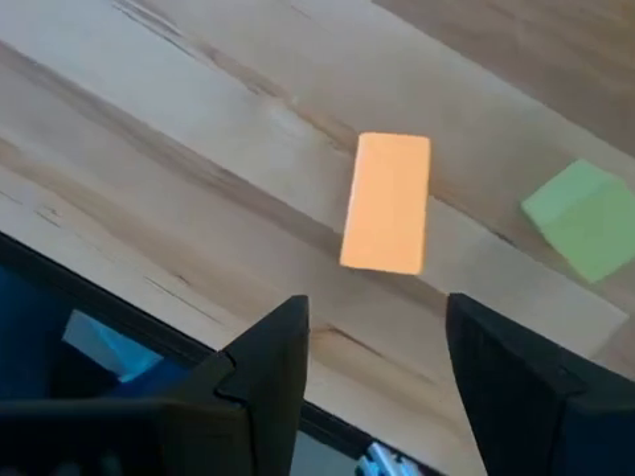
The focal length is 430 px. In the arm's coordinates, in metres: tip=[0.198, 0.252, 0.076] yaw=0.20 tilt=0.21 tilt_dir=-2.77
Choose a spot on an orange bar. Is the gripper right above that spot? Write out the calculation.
Orange bar: pixel (388, 202)
Where the gripper would land: (398, 248)
Error right in the image ≈ -0.004 m
Error up in the image ≈ 0.013 m
Image right, in the arm's axes = (cos(yaw), sin(yaw)) = (cos(0.20), sin(0.20)) = (0.980, 0.199)
Image up, in the arm's axes = (-sin(yaw), cos(yaw)) = (-0.199, 0.980)
Move = error right × image right + error up × image up = -0.004 × (0.980, 0.199) + 0.013 × (-0.199, 0.980) = (-0.007, 0.012) m
Target = tip + move = (0.198, 0.252) + (-0.007, 0.012) = (0.191, 0.264) m
Distance to move = √((-0.007)² + 0.012²) = 0.014 m
Lined up (within 0.02 m)? 0.014 < 0.02, so yes
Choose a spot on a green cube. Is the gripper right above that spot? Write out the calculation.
Green cube: pixel (592, 217)
Where the gripper would land: (398, 248)
Error right in the image ≈ 0.064 m
Error up in the image ≈ 0.009 m
Image right, in the arm's axes = (cos(yaw), sin(yaw)) = (cos(0.20), sin(0.20)) = (0.980, 0.199)
Image up, in the arm's axes = (-sin(yaw), cos(yaw)) = (-0.199, 0.980)
Move = error right × image right + error up × image up = 0.064 × (0.980, 0.199) + 0.009 × (-0.199, 0.980) = (0.061, 0.022) m
Target = tip + move = (0.198, 0.252) + (0.061, 0.022) = (0.259, 0.274) m
Distance to move = √(0.061² + 0.022²) = 0.065 m
Lined up (within 0.02 m)? 0.065 ≥ 0.02, so no
